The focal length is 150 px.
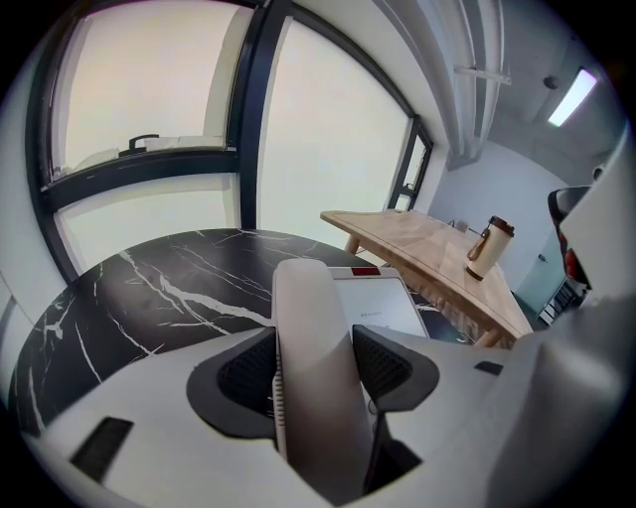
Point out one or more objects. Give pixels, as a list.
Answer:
- handset (315, 398)

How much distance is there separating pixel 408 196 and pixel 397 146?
3.263 ft

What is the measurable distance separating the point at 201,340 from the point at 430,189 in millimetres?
2828

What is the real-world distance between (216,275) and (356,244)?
448 mm

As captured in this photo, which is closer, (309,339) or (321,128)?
(309,339)

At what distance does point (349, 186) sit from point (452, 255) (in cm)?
90.9

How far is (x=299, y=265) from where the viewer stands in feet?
0.41

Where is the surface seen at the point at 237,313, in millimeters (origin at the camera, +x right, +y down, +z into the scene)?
(-101, 76, 173)

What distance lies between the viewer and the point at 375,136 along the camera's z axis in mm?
1005

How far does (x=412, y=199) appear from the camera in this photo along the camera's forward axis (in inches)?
83.53

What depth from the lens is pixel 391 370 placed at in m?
0.06

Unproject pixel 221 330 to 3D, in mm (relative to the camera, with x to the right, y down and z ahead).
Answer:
(-111, 91, 148)

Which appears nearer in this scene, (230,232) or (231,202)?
(230,232)

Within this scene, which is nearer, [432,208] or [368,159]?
[368,159]

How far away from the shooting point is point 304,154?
29.67 inches

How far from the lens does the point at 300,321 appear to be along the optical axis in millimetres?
101

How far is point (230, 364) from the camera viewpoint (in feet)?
0.19

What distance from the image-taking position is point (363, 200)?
4.413ft
